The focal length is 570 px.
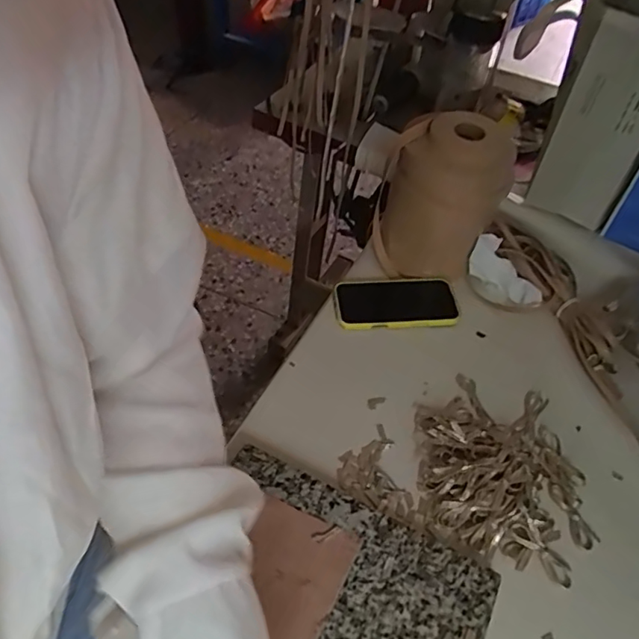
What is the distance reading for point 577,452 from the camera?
0.654 meters

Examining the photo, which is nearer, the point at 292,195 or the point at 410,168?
the point at 410,168

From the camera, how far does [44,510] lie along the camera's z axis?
23.7 cm

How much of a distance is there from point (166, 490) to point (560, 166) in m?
0.914

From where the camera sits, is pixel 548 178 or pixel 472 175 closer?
pixel 472 175

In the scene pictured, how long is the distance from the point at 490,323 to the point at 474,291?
8.3cm

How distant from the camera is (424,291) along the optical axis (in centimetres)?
80.7

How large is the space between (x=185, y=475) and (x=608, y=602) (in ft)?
1.455

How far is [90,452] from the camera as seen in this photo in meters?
0.275

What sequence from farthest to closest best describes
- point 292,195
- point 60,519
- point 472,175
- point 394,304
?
point 292,195
point 394,304
point 472,175
point 60,519

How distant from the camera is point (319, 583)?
51.4 cm

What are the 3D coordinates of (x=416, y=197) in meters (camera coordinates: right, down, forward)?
(0.132, -0.166, 0.777)

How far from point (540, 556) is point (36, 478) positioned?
49.7cm

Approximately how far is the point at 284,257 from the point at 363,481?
1398mm

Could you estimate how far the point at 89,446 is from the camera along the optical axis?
0.896 ft

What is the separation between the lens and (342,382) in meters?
0.722

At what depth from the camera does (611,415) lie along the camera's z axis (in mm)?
695

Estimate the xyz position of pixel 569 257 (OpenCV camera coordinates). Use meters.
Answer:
(0.368, -0.091, 0.844)

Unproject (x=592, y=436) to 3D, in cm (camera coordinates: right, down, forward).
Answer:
(31.8, 13.6, 66.8)

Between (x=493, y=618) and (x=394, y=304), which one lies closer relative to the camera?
(x=493, y=618)

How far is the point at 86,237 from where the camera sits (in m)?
0.238

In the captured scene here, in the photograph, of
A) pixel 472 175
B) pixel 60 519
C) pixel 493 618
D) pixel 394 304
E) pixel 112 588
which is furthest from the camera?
pixel 394 304

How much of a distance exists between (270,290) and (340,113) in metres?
0.880
